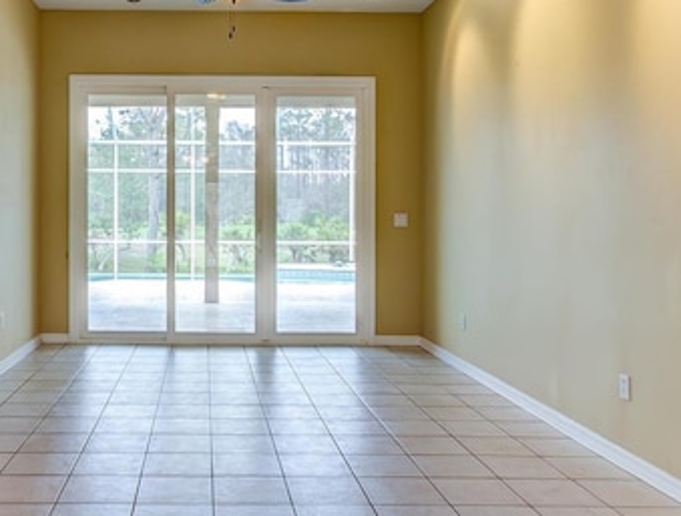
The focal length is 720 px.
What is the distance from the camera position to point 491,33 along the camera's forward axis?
532 centimetres

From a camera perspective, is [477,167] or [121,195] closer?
[477,167]

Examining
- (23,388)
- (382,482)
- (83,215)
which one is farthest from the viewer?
(83,215)

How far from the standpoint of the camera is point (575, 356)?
4069 millimetres

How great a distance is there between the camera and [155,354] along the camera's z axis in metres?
6.46

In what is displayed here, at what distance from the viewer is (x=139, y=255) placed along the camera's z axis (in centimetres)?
693

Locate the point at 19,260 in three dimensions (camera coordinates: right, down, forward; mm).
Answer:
(-2763, 17, 6066)

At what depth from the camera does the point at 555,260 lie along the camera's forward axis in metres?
4.31

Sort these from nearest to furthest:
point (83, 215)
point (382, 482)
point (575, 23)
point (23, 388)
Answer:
point (382, 482) → point (575, 23) → point (23, 388) → point (83, 215)

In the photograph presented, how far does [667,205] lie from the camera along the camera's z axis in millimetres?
3262

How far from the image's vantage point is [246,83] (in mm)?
6948

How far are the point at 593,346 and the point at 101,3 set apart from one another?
206 inches

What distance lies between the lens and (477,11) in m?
5.60

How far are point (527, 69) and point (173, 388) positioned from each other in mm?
3219

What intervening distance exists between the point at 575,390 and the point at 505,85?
216 centimetres

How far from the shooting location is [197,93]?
6.93m

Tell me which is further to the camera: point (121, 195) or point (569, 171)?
point (121, 195)

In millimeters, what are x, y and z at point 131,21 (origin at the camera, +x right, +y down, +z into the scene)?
(-2006, -2267, 6837)

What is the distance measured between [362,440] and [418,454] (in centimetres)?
36

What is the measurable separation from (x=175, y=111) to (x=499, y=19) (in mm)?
3247

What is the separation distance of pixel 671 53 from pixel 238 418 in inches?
118

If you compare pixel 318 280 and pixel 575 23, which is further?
pixel 318 280

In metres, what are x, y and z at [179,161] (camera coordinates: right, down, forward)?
(-1.57, -0.94, 6.97)
